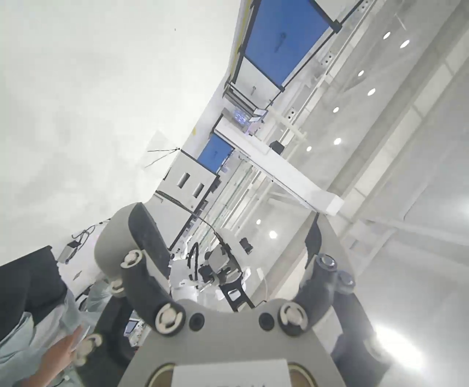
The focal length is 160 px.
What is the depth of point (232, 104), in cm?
357.2
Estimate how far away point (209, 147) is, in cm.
369.3
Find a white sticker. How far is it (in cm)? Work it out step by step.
Position in the image: (266, 372)
Endpoints: (173, 373), (288, 373)
Span in pixels = 288 - 173 = 115 px
Actual span ~ 3.4 cm
Distance = focal length * actual span / span in pixels = 160 * 3.4 / 115 = 4.7 cm
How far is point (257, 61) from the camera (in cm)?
244.2
